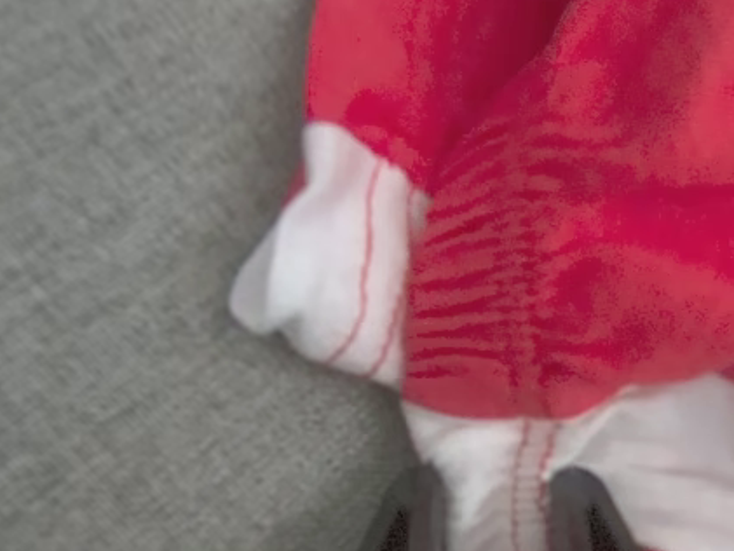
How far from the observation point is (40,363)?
0.10 metres

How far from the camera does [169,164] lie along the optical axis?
109 millimetres

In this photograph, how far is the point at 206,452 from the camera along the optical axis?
10.2 centimetres

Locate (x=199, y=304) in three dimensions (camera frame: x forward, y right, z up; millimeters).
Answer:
(107, -19, -4)

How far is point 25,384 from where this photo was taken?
0.10 metres

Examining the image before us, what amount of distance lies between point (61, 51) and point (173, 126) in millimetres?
14

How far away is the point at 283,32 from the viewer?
119 millimetres

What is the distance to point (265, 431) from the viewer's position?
10.6cm

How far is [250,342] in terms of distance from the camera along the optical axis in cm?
10.8

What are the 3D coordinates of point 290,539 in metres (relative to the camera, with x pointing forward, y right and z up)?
(0.104, -0.009, -0.032)

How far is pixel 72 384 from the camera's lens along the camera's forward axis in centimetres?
9.8

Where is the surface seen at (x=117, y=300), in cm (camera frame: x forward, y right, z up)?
(10.3, -2.7, -0.3)

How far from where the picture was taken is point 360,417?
112 mm
